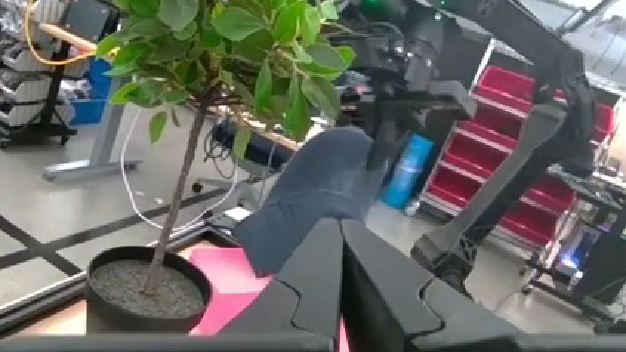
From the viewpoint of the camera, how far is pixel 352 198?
0.515m

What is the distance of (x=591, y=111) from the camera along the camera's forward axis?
627 mm

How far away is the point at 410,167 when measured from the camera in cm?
472.7

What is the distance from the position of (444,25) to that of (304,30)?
278 mm

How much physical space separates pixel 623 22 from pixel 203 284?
5.136m

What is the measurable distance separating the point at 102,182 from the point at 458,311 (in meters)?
3.361

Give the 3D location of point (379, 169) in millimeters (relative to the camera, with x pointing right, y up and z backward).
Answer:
(76, 8, -556)

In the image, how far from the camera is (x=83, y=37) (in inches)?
108.68

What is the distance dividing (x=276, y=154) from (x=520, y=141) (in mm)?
2425

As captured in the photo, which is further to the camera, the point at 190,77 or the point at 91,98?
the point at 91,98

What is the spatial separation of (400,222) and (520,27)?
3854 millimetres

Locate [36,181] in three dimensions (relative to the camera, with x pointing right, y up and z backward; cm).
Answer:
(-166.4, -3.1, -280.8)

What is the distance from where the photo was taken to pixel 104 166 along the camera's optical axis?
330.1 centimetres

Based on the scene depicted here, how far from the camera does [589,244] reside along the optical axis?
3.819 m

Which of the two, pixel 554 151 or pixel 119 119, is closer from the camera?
pixel 554 151

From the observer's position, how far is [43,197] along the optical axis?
105.41 inches

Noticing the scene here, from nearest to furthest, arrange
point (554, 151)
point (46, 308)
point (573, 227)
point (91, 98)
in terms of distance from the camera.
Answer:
1. point (46, 308)
2. point (554, 151)
3. point (91, 98)
4. point (573, 227)

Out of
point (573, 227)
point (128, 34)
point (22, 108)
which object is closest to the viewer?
point (128, 34)

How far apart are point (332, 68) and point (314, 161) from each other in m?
0.150

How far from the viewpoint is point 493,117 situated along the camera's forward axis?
457.3 centimetres

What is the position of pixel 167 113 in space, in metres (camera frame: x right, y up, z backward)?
(-0.139, 0.060, -0.452)

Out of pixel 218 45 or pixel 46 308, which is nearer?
pixel 218 45

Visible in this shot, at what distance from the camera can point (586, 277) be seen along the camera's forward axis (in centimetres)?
377.6
